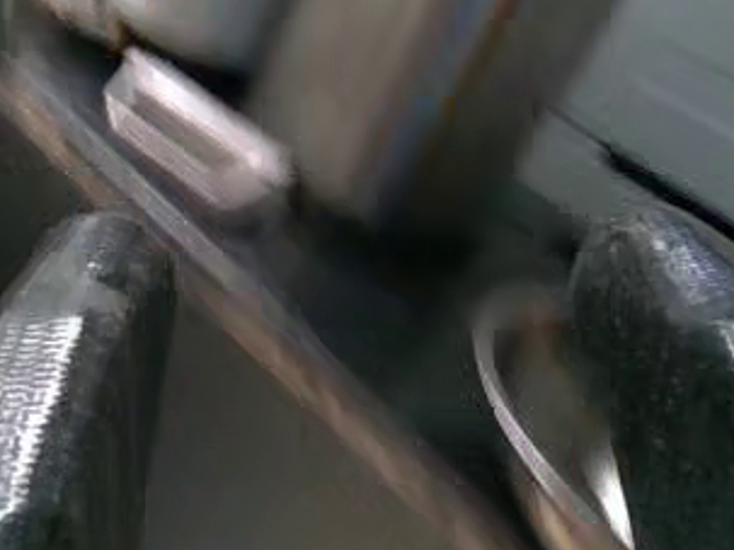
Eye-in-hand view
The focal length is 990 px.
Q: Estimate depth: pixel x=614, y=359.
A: 3.7 in.
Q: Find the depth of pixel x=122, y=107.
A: 14.9 in.
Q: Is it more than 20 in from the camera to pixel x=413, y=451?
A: No.
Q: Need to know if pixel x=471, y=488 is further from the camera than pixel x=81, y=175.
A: No.
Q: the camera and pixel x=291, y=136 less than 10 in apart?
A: No.
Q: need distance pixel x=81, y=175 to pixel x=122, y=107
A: 1.5 in.
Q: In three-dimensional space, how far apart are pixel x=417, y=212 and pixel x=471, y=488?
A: 6.3 in.
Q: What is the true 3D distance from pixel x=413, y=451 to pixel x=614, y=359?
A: 7.5 in.
